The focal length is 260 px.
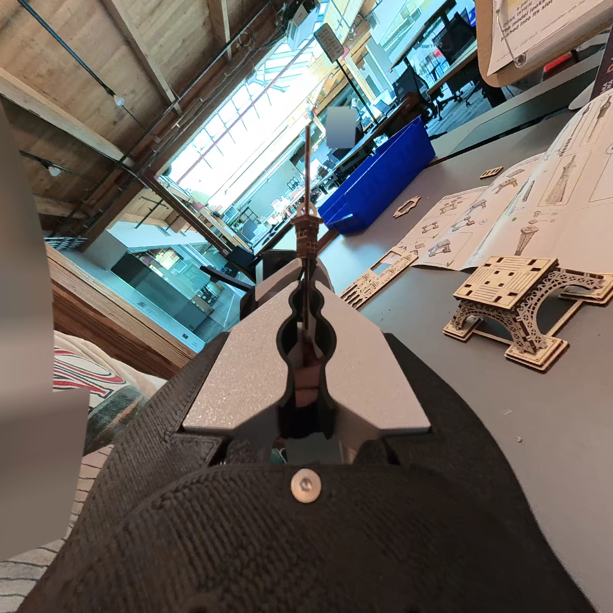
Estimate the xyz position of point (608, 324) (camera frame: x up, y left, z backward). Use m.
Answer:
(-0.011, -0.184, -0.157)

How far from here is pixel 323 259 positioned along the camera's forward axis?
0.75 meters

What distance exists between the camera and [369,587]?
0.04 meters

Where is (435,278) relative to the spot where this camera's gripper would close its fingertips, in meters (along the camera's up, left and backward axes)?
(0.019, -0.156, -0.159)

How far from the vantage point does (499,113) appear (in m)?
0.55

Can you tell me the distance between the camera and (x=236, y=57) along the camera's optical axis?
4404 mm

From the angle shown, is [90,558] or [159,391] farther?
[159,391]

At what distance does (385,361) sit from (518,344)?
0.496 feet

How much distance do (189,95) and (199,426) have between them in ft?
19.43

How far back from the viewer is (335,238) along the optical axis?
0.83 metres

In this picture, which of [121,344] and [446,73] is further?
[446,73]

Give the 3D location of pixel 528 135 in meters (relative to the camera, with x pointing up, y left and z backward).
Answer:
(0.261, -0.339, -0.392)

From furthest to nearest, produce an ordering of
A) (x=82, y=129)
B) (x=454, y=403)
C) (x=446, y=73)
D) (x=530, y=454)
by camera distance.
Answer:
(x=82, y=129) > (x=446, y=73) > (x=530, y=454) > (x=454, y=403)

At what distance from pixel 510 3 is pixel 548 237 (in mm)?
329

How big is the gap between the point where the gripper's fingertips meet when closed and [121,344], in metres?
0.84

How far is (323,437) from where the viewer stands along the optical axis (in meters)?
0.26

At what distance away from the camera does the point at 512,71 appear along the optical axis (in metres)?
0.33

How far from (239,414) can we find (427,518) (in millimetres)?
45

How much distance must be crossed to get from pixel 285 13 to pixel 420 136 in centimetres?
532.9

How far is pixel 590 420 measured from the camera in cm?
13.4

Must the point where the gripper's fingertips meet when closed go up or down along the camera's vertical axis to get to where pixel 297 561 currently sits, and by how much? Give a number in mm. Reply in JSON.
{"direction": "down", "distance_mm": 55}

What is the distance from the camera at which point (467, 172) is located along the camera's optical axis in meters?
0.46

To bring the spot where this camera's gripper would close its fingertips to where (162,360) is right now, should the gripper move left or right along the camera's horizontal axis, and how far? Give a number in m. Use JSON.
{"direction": "left", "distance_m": 0.457}

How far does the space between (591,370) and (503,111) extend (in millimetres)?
643

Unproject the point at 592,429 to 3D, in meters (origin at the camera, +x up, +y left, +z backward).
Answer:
(-0.063, -0.146, -0.131)

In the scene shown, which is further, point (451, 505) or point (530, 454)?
point (530, 454)

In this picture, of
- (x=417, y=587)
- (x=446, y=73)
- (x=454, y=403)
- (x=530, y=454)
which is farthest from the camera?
(x=446, y=73)
